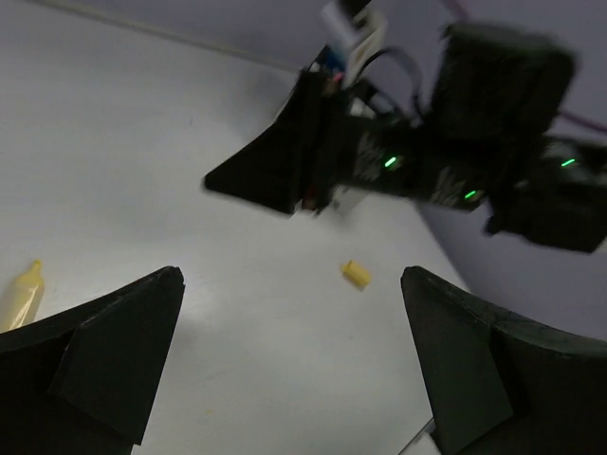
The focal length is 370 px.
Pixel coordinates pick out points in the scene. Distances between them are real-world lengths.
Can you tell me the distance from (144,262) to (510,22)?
76.4 cm

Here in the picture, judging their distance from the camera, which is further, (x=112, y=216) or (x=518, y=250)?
(x=518, y=250)

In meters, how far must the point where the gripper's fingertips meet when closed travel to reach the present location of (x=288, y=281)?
0.322

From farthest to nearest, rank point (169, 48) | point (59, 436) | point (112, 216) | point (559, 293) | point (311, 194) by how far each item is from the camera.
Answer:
point (559, 293), point (169, 48), point (112, 216), point (311, 194), point (59, 436)

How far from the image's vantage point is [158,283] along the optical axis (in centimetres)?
12.9

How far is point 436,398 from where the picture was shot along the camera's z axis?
0.114 meters

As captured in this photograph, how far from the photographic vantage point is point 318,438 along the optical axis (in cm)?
37.3

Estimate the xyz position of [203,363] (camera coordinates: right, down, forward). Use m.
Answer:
(-0.097, 0.123, 0.347)

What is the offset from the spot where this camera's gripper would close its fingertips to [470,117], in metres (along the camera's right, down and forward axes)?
(0.102, -0.084, 0.066)

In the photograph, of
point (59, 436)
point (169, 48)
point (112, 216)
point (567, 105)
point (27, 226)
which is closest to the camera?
point (59, 436)

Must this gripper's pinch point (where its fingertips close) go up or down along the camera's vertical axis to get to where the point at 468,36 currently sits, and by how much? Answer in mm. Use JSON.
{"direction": "up", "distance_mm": 121}

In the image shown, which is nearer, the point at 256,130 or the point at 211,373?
the point at 211,373

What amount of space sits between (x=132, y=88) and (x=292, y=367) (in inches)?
16.21

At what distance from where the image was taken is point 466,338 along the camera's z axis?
92 millimetres

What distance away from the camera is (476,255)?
0.794 meters

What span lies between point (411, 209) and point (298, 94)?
0.594m

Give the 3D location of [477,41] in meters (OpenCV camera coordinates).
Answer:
(0.090, -0.101, 0.194)

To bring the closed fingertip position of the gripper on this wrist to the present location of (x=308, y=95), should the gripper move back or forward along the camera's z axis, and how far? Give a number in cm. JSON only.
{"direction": "forward", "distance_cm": 8.6}

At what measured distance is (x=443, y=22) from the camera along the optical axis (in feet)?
2.548

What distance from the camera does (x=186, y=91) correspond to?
55.4 centimetres

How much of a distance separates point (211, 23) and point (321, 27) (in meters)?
0.257

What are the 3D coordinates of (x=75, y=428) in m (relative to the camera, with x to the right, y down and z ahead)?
(-0.052, 0.044, 0.083)

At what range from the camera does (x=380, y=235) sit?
2.148 feet

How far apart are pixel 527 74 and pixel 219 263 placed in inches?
13.13

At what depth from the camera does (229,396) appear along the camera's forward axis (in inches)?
13.55

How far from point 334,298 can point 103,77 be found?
0.415m

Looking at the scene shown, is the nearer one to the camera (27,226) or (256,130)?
(27,226)
